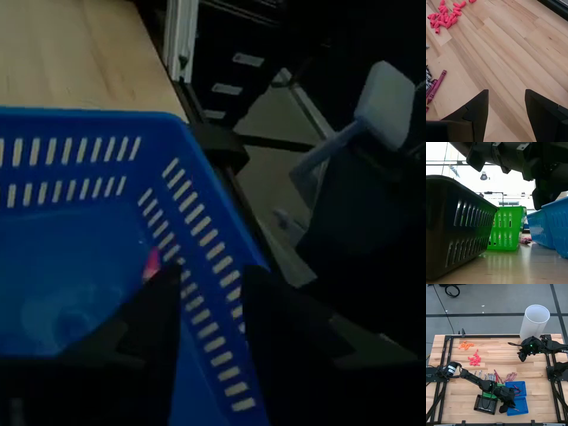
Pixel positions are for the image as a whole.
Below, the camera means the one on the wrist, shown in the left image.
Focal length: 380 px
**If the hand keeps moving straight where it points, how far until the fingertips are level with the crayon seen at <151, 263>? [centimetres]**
I'd say 8.0 centimetres.

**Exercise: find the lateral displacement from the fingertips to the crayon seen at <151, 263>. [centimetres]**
That's 2.5 centimetres to the left.

